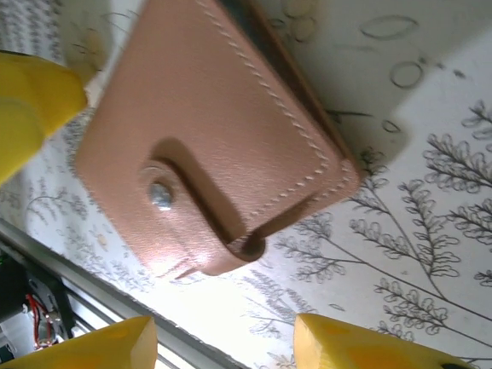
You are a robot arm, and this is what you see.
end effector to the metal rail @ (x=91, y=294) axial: 6 in
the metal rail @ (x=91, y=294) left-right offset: 4 in left
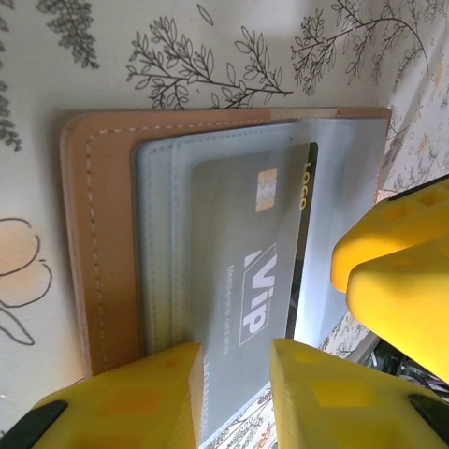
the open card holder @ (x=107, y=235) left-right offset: 1 in left
